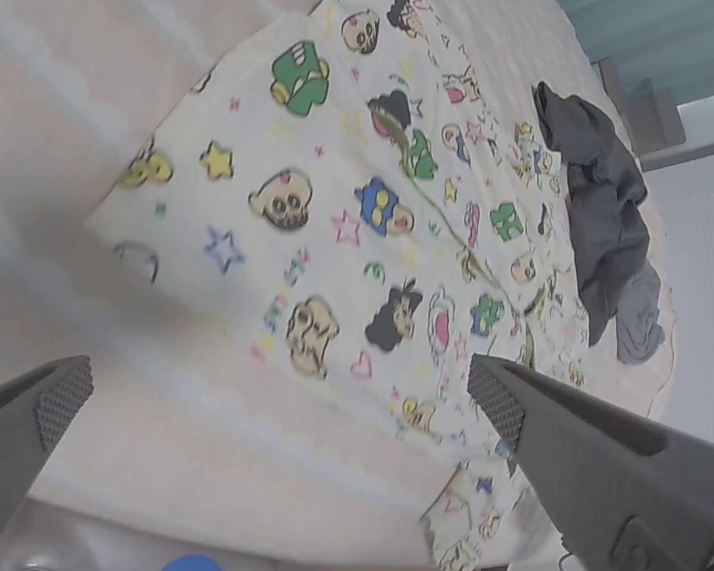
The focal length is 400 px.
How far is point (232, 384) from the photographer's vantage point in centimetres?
22.0

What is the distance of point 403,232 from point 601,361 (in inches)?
28.24

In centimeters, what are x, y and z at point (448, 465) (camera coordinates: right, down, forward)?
(8.6, 16.6, 37.4)

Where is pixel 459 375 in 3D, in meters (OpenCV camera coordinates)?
(0.095, 0.085, 0.386)

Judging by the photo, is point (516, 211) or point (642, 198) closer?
point (516, 211)

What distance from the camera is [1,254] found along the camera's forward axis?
133mm

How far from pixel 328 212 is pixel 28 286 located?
18.3cm

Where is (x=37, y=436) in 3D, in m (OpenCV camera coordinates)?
(-0.066, 0.038, 0.072)

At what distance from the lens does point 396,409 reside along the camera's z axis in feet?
1.045

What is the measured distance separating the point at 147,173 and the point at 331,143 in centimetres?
13.5

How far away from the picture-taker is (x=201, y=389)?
0.680ft

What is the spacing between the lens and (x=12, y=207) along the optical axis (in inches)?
5.29

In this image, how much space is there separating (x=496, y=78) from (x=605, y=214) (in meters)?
0.316

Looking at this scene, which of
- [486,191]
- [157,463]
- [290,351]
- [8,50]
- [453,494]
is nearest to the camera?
[8,50]

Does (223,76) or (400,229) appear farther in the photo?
(400,229)

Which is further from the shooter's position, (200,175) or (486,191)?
(486,191)

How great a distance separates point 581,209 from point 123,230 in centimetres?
70.3

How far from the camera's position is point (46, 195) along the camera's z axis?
0.145 meters

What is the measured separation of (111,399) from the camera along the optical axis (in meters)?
0.174

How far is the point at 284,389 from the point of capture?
0.245 m

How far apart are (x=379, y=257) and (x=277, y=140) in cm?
11.7

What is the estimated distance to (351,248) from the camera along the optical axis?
0.282 m

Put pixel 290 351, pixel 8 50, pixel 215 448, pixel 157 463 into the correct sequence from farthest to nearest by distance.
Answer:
pixel 290 351, pixel 215 448, pixel 157 463, pixel 8 50
